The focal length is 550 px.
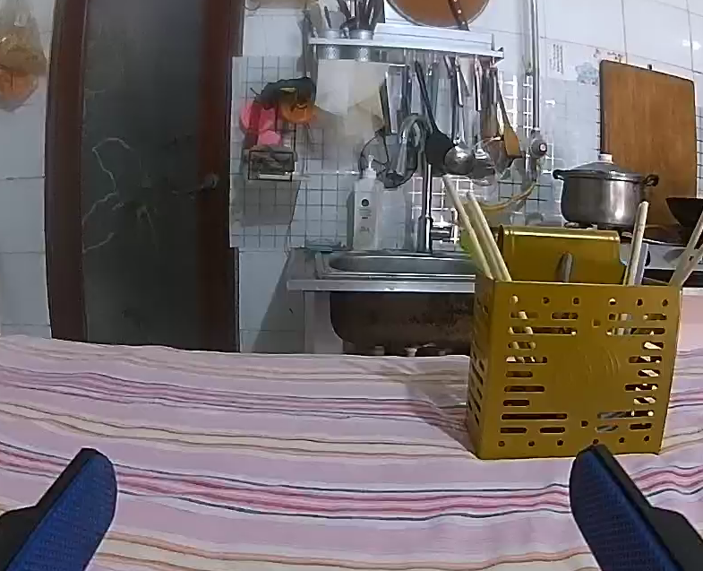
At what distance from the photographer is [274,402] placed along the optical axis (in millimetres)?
458

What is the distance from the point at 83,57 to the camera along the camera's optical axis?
1.553 metres

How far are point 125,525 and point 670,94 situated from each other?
6.903 ft

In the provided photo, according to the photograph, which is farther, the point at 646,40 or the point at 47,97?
the point at 646,40

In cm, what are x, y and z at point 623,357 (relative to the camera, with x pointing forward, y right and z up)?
(36.5, 19.7, -5.1)

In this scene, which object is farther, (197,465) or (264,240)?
(264,240)

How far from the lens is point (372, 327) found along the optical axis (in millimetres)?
1252

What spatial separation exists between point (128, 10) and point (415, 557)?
5.965 feet

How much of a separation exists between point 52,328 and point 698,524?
1874 mm

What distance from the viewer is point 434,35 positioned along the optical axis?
158.6cm

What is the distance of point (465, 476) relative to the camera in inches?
13.59

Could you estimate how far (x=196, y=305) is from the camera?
171.8 cm

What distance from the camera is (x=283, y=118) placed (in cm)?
158.2

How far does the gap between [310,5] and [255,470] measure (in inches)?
61.20

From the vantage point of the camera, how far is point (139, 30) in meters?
1.561

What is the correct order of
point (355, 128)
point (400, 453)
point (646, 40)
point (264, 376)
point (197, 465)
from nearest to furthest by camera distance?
1. point (197, 465)
2. point (400, 453)
3. point (264, 376)
4. point (355, 128)
5. point (646, 40)

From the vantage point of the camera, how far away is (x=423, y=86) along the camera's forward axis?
62.27 inches

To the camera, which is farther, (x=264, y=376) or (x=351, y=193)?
(x=351, y=193)

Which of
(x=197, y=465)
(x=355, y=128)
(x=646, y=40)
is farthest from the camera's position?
(x=646, y=40)

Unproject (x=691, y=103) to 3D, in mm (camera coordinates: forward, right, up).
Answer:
(1714, 1277, 687)

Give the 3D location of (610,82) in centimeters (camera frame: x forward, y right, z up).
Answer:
(167.7, 89.6, 70.2)

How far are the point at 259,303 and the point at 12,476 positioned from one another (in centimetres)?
143.0

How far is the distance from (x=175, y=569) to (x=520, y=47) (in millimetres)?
1805
